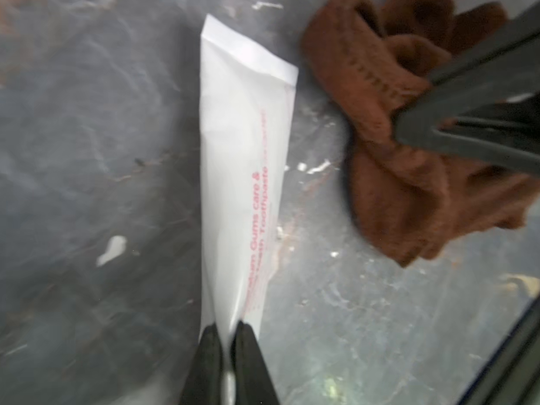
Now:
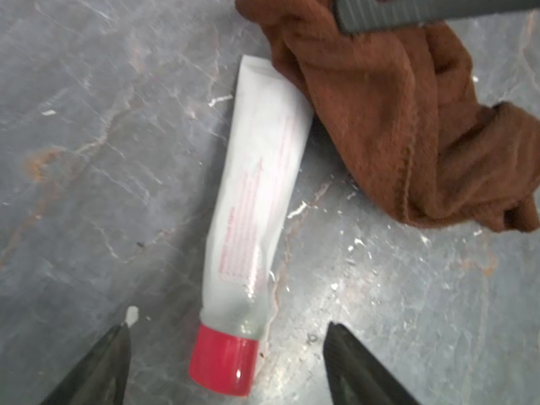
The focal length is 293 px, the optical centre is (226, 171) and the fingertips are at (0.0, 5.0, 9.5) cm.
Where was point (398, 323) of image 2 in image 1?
[377, 298]
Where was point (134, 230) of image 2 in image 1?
[134, 141]
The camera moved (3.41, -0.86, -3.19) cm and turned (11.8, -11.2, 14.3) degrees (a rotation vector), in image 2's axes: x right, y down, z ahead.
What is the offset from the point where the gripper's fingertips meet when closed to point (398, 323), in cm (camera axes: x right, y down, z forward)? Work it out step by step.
In image 1: (377, 298)
Lens distortion: small
With the camera's turn undone = (377, 298) rotated by (-11.8, 11.2, -14.3) degrees = (529, 341)
Shift in x = 529 − 398 = 131 px
Pixels from centre = 529 − 226 = 303 px
Depth = (focal length × move right − pixels from centre × move ahead) / shift = (293 × 3.41 − 303 × (-3.19)) / 131 = (999.13 − (-966.57)) / 131 = 1965.7 / 131 = 15.0 cm
Right of the camera ≈ 8.9 cm
Down from the camera ≈ 7.3 cm
From the fingertips = (right, down, depth) − fingertips = (8.9, 7.3, 15.0) − (0.0, 5.0, 9.5) = (8.9, 2.3, 5.5) cm
Would the fingertips close on that exact spot? no
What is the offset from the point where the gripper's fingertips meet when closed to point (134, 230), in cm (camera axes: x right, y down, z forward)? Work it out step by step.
In image 1: (134, 141)
Lens distortion: small
With the camera's turn undone = (134, 141) rotated by (-11.8, 11.2, -14.3) degrees = (196, 217)
Shift in x = 196 − 134 = 62 px
Pixels from centre = 196 − 226 = -30 px
Depth = (focal length × move right − pixels from centre × move ahead) / shift = (293 × 3.41 − (-30) × (-3.19)) / 62 = (999.13 − 95.7) / 62 = 903.43 / 62 = 14.6 cm
Right of the camera ≈ -4.6 cm
Down from the camera ≈ 2.7 cm
From the fingertips = (right, down, depth) − fingertips = (-4.6, 2.7, 14.6) − (0.0, 5.0, 9.5) = (-4.6, -2.3, 5.1) cm
Would the fingertips close on that exact spot? no
